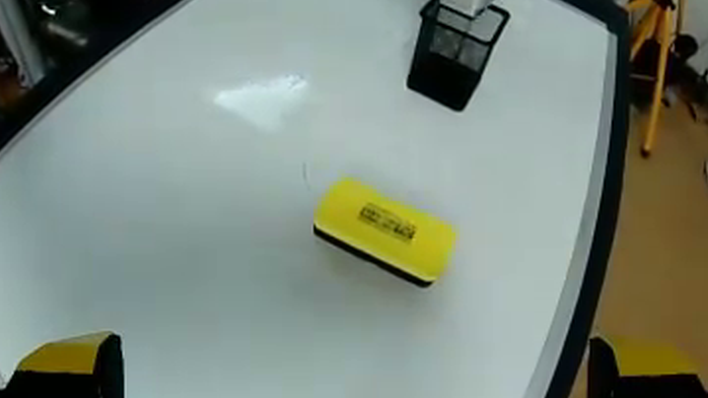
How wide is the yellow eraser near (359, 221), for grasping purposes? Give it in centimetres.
5.1cm

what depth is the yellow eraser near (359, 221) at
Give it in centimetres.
32.3cm.

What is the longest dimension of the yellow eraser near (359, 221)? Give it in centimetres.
around 11.0cm

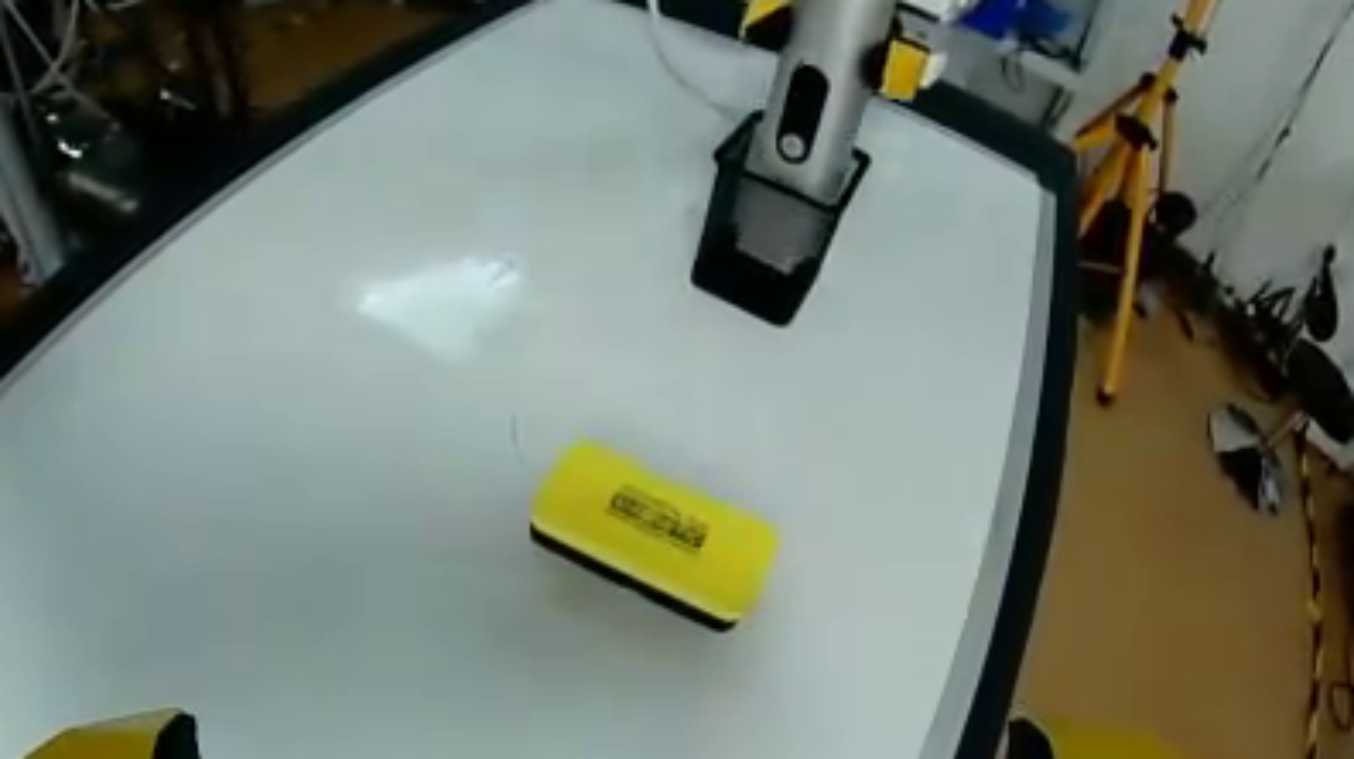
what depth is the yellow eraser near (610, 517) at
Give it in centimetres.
32.3cm.

